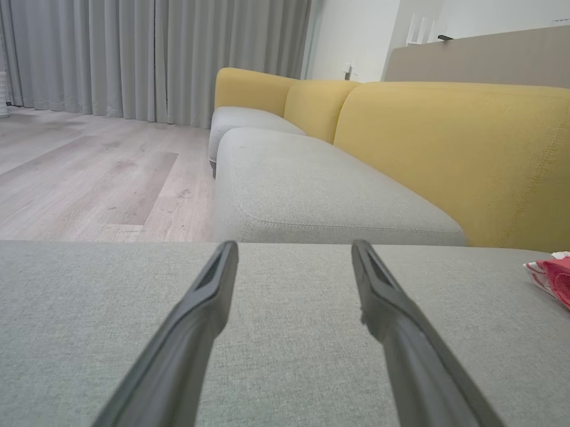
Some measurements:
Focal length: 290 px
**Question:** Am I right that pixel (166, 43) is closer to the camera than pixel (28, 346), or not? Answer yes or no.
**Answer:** no

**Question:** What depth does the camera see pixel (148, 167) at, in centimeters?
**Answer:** 176

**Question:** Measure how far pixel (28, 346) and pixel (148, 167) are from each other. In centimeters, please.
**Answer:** 174

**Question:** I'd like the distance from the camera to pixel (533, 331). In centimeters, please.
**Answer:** 26

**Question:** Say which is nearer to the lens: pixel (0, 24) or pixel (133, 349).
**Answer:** pixel (133, 349)

